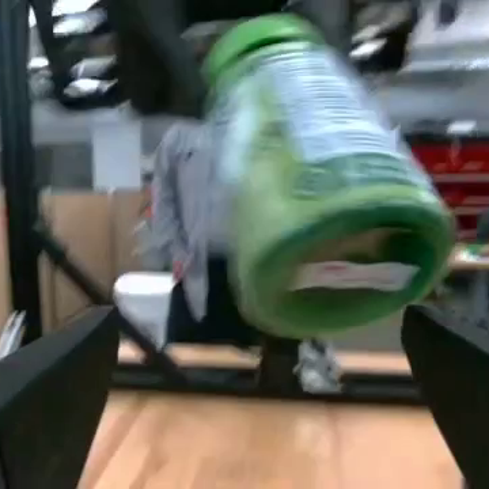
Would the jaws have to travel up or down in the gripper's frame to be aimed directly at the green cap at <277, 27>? up
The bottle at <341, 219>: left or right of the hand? right
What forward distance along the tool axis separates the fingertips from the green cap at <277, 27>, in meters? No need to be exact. about 0.05 m
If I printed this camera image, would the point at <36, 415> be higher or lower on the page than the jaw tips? lower
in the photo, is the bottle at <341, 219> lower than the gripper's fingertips no
